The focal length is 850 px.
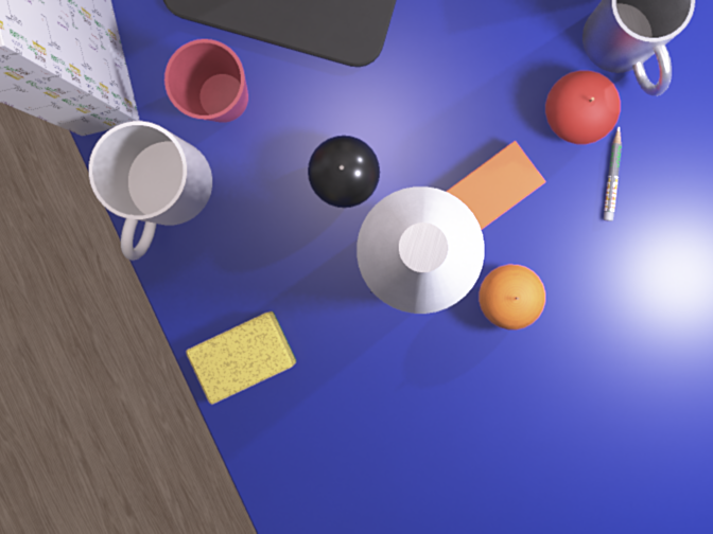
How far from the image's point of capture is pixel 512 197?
30.97 inches

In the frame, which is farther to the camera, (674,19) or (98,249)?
(98,249)

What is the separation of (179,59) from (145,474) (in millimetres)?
1066

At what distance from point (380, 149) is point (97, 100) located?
26.1cm

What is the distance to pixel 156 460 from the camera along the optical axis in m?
1.620

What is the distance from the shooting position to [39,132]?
163.1 cm

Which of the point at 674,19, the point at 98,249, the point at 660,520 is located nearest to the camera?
the point at 674,19

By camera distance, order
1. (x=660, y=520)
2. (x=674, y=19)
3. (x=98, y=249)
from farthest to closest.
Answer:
1. (x=98, y=249)
2. (x=660, y=520)
3. (x=674, y=19)

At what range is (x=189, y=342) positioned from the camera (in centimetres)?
82.8

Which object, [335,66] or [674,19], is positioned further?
[335,66]

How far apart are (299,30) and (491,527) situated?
512mm

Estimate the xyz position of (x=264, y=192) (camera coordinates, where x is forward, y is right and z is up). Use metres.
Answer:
(0.824, -0.089, 0.072)

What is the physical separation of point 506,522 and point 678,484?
169 mm

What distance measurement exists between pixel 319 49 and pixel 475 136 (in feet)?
0.561

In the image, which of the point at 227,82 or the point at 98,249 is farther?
the point at 98,249

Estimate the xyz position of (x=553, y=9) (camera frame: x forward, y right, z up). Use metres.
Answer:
(0.811, 0.190, 0.249)

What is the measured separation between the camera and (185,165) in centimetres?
72.7

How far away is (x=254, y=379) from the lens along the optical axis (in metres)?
0.790

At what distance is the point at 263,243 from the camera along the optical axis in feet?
2.704

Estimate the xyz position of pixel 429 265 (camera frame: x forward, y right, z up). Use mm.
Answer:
(506, 44, 1)

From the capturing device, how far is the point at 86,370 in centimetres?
162.7

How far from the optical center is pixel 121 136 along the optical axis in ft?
2.466

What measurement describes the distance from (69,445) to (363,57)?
1.124m
